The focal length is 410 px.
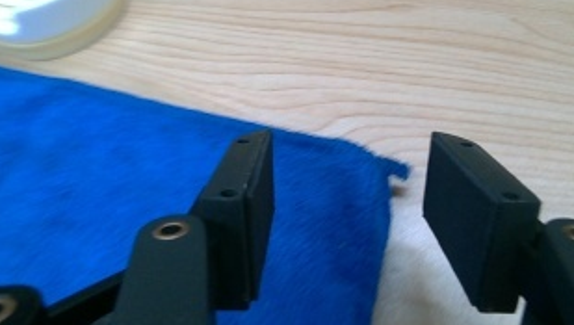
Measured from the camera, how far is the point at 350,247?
0.120m

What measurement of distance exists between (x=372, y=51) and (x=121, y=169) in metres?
0.111

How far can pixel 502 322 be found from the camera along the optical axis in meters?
0.109

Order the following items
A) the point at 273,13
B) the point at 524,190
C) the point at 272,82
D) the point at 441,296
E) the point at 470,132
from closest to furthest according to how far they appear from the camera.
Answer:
the point at 524,190 < the point at 441,296 < the point at 470,132 < the point at 272,82 < the point at 273,13

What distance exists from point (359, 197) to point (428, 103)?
5.4 centimetres

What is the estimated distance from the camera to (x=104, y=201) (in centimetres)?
14.8

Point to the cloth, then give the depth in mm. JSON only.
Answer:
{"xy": [64, 169], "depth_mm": 158}

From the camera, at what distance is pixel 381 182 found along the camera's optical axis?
12.2 cm

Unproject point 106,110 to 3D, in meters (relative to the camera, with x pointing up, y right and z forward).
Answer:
(0.021, -0.073, 0.170)

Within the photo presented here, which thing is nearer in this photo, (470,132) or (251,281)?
(251,281)

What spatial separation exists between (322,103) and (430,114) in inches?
1.64

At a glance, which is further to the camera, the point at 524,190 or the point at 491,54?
the point at 491,54

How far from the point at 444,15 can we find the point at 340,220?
11.1cm

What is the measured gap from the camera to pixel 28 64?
19.9cm

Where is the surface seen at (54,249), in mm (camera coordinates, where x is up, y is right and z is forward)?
(-29, -77, 141)

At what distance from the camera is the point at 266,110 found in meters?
0.161

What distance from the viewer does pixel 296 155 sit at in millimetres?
137

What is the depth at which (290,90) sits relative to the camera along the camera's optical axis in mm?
165
